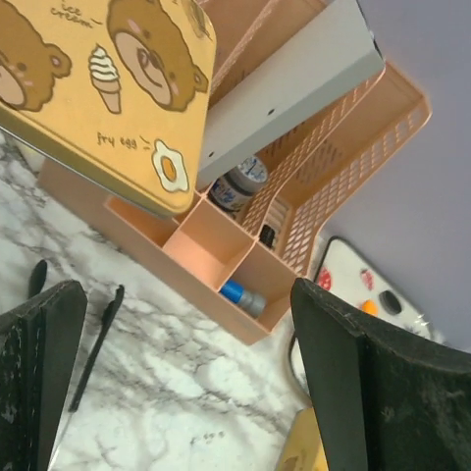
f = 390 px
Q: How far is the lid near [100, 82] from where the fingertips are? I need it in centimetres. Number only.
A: 12.8
